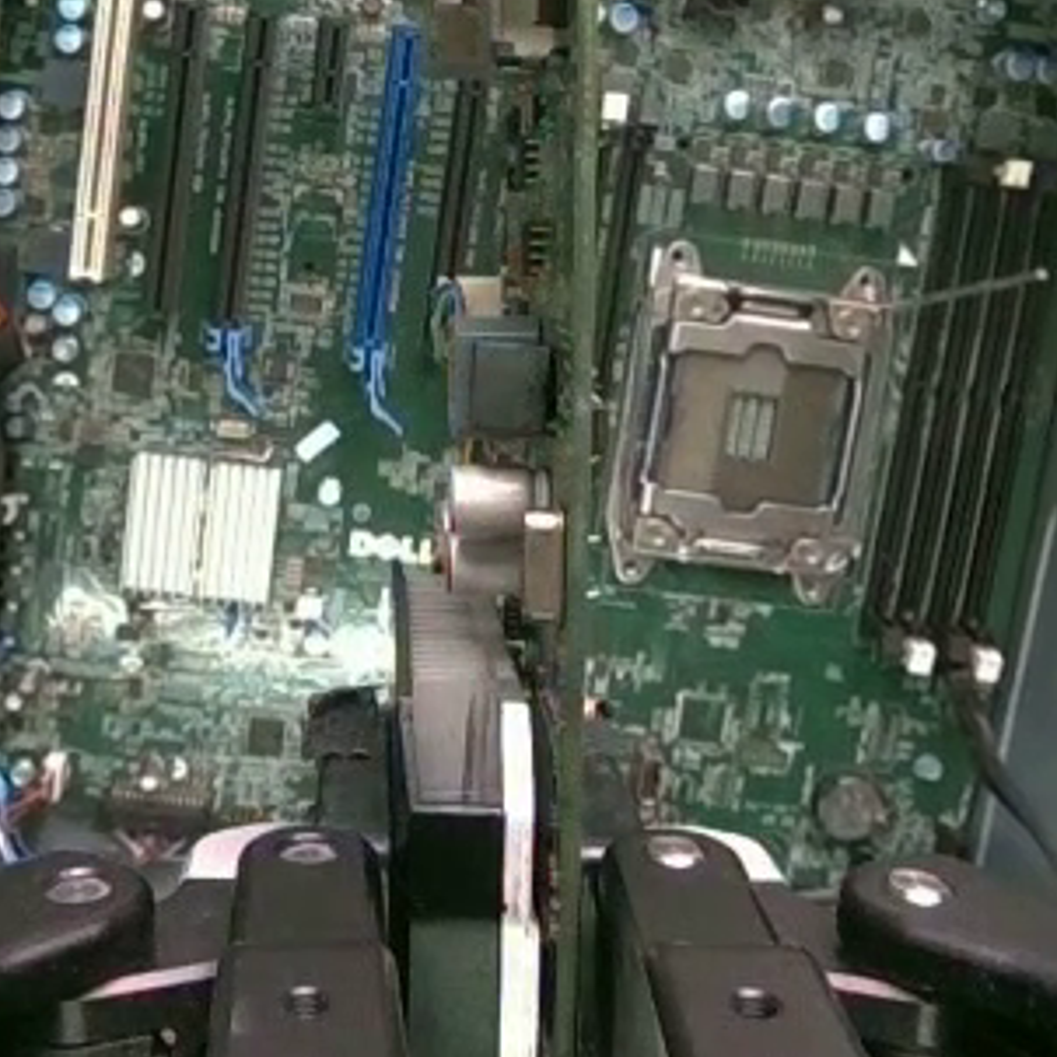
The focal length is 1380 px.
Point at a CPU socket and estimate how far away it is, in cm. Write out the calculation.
Pixel: (754, 383)
Opposite edges: (730, 565), (767, 288)
Size in the image = √((767 − 730)² + (565 − 288)²) = 279 px
Actual size ≈ 8.3 cm
Depth = focal length × actual size ÷ size in the image = 1380 × 8.3 ÷ 279 = 41.1 cm
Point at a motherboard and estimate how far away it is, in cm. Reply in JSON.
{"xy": [288, 232], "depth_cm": 40.0}
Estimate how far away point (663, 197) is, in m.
0.40
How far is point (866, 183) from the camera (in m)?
0.40
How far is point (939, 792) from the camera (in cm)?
42.7
